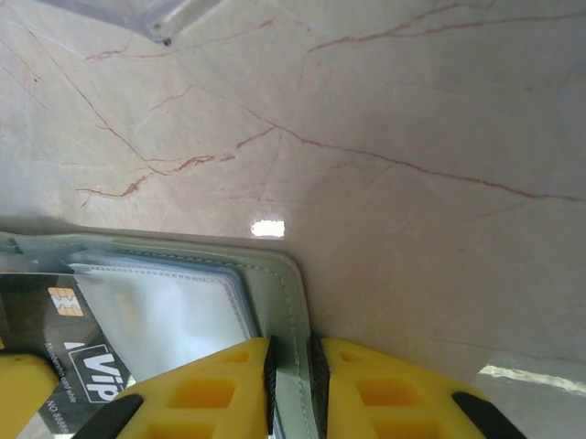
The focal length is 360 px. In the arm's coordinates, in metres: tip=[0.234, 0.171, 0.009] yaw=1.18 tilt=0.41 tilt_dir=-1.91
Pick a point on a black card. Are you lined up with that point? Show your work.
Black card: at (55, 337)
Where the gripper would land: (294, 356)
Gap right in the image: about -0.082 m
Gap up in the image: about -0.014 m (measured parallel to the ground, though from here the point appears above the landing spot)
Image right, in the arm's axes = (cos(yaw), sin(yaw)) = (cos(1.18), sin(1.18)) = (0.381, 0.925)
Image up, in the arm's axes = (-sin(yaw), cos(yaw)) = (-0.925, 0.381)
Move = gap right * image right + gap up * image up = -0.082 * (0.381, 0.925) + (-0.014) * (-0.925, 0.381) = (-0.018, -0.081) m
Goal = tip + move = (0.234, 0.171) + (-0.018, -0.081) = (0.216, 0.090) m
Distance to move = sqrt((-0.018)^2 + (-0.081)^2) = 0.083 m
Lined up (within 0.02 m)? 0.083 >= 0.02, so no
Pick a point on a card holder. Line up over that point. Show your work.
Card holder: at (275, 274)
Where the gripper would land: (294, 356)
Gap right in the image: about -0.005 m
Gap up in the image: about 0.024 m
Image right, in the arm's axes = (cos(yaw), sin(yaw)) = (cos(1.18), sin(1.18)) = (0.381, 0.925)
Image up, in the arm's axes = (-sin(yaw), cos(yaw)) = (-0.925, 0.381)
Move = gap right * image right + gap up * image up = -0.005 * (0.381, 0.925) + 0.024 * (-0.925, 0.381) = (-0.024, 0.005) m
Goal = tip + move = (0.234, 0.171) + (-0.024, 0.005) = (0.210, 0.176) m
Distance to move = sqrt((-0.024)^2 + 0.005^2) = 0.025 m
Lined up before moving (within 0.02 m)? 0.025 >= 0.02, so no
